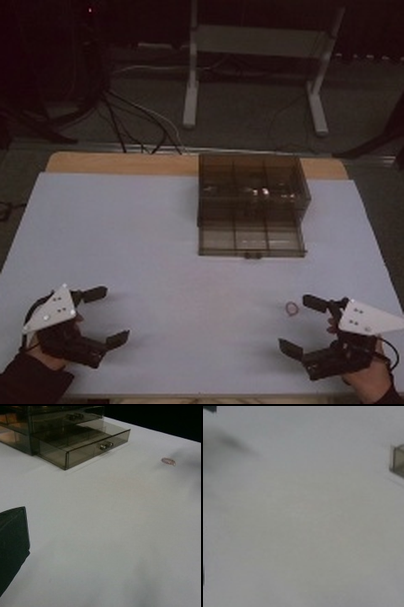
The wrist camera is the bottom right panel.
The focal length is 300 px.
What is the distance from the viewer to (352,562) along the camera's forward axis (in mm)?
230

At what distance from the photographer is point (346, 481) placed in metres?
0.32

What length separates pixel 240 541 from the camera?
263 millimetres

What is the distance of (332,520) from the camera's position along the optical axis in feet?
0.90

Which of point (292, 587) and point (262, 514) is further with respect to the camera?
point (262, 514)

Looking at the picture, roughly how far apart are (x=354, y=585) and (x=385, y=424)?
0.29 meters

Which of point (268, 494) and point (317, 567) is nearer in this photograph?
point (317, 567)

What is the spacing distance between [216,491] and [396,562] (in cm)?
20.9

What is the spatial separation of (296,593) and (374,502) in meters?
0.12

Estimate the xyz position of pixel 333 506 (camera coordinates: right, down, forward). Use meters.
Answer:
(0.030, 0.000, 0.290)

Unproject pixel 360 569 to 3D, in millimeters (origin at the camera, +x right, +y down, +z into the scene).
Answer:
(44, 48, 223)

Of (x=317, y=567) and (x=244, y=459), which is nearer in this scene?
(x=317, y=567)

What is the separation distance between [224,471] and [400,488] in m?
0.21

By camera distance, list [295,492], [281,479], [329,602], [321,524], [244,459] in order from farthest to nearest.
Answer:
1. [244,459]
2. [281,479]
3. [295,492]
4. [321,524]
5. [329,602]

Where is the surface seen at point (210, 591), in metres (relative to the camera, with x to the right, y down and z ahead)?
(-0.069, 0.064, 0.222)

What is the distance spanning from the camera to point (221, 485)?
34.1cm

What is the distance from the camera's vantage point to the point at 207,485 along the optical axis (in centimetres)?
34.4

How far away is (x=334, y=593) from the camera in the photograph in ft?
0.68

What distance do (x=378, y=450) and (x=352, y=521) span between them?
142 mm

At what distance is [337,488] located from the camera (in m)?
0.31

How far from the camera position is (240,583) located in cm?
22.6

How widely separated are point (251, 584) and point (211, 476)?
0.18 metres

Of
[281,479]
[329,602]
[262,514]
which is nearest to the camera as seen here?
[329,602]
